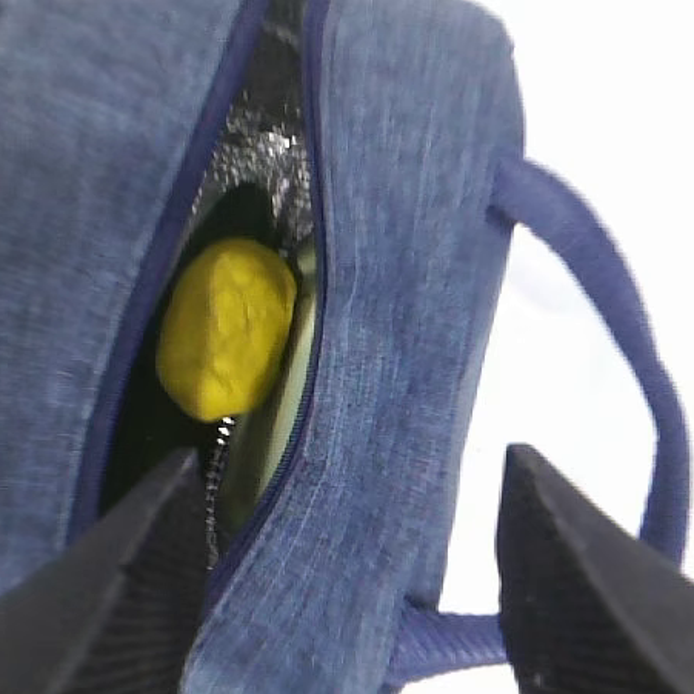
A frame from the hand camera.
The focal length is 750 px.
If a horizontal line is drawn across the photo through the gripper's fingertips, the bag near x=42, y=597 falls below it.
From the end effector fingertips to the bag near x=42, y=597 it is 5 cm.
